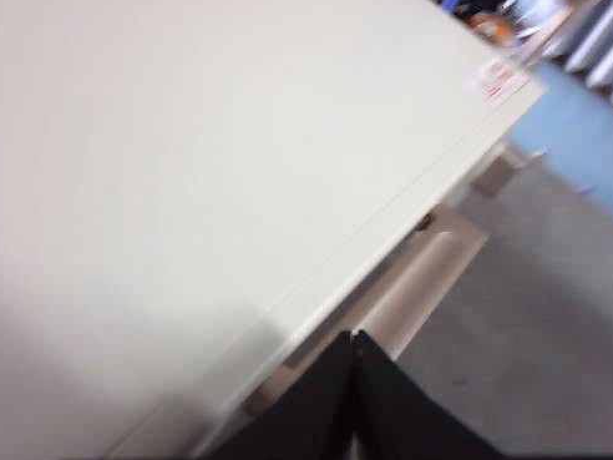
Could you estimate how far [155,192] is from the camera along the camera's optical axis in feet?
0.603

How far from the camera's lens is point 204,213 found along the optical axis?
7.28 inches

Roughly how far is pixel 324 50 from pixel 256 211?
11.4 centimetres

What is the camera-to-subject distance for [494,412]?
423 mm

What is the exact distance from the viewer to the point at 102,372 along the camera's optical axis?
0.144 meters

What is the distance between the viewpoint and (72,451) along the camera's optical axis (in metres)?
0.133

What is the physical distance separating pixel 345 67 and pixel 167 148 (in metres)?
0.108

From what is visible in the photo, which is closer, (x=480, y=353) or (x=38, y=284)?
(x=38, y=284)

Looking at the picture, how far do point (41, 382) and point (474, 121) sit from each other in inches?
8.80

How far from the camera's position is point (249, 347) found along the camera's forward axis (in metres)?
0.163

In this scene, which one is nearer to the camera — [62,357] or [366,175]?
[62,357]

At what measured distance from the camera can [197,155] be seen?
200 mm

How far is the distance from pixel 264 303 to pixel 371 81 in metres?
0.140

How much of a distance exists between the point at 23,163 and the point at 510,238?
0.487 m

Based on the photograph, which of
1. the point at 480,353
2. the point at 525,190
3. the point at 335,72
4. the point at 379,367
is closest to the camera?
the point at 379,367

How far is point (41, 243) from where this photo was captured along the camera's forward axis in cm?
16.0

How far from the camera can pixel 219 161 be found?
0.662ft

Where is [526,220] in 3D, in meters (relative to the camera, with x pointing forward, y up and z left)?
(0.594, 0.011, -0.237)

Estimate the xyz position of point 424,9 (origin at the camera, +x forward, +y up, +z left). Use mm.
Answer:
(337, 132, -71)

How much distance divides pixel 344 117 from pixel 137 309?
0.127 m

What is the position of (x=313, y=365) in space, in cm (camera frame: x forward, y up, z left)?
(11.0, -2.6, -0.1)

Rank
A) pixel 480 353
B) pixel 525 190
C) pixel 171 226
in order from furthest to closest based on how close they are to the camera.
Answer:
pixel 525 190, pixel 480 353, pixel 171 226

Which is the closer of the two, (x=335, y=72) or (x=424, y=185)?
(x=424, y=185)
